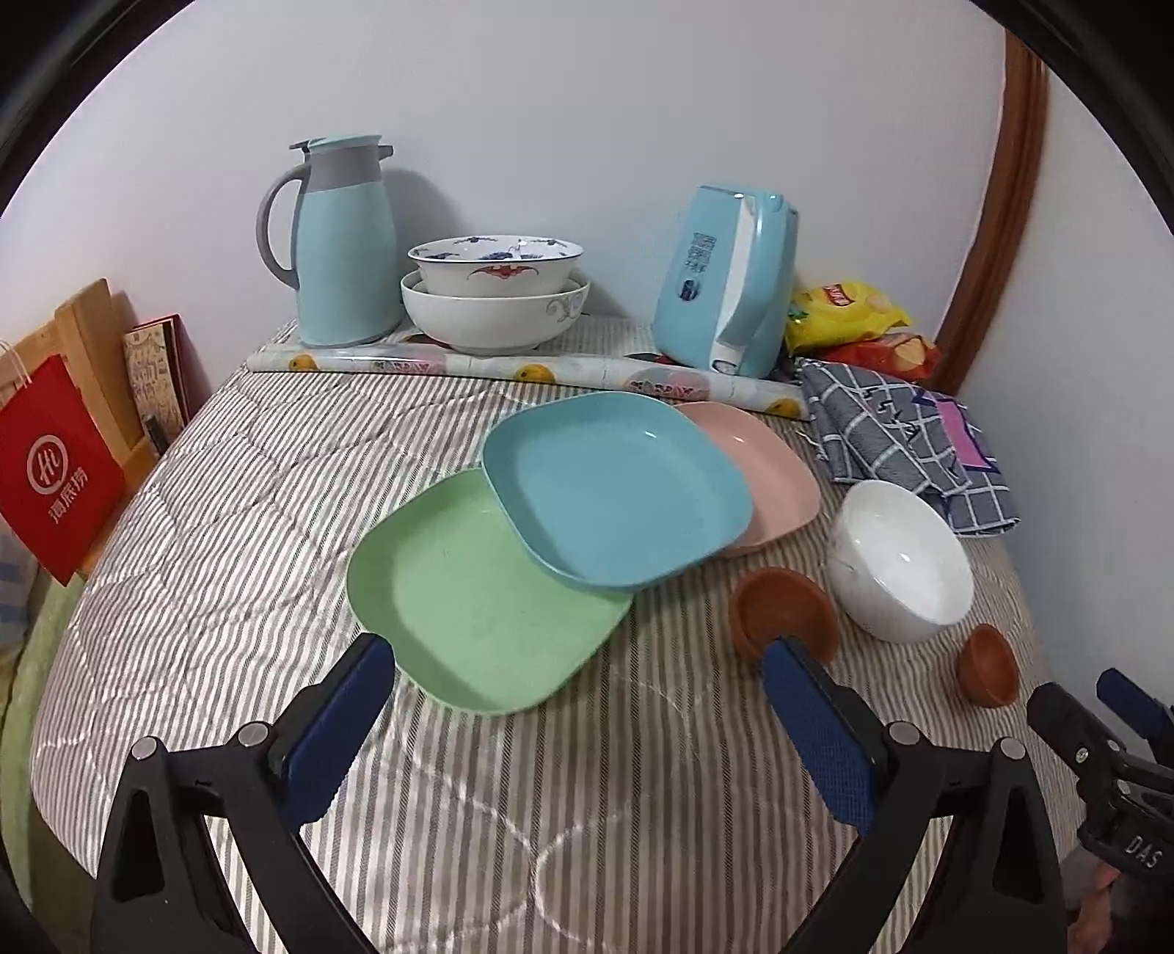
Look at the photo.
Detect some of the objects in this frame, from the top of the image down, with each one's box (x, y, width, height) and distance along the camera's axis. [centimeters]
1. light blue thermos jug: [256, 135, 148, 211]; 37.3 cm
2. white bowl: [409, 236, 174, 62]; 34.0 cm
3. white bowl: [401, 272, 189, 83]; 36.7 cm
4. yellow snack bag: [784, 281, 127, 73]; 42.9 cm
5. red snack bag: [819, 332, 122, 51]; 38.1 cm
6. folded checkered cloth: [796, 360, 223, 176]; 32.8 cm
7. blue plate: [483, 392, 270, 198]; 27.5 cm
8. pink plate: [677, 402, 143, 154]; 33.2 cm
9. green plate: [347, 467, 285, 248]; 24.3 cm
10. white bowl: [828, 481, 146, 163]; 27.8 cm
11. brown clay cup: [729, 567, 110, 99]; 25.4 cm

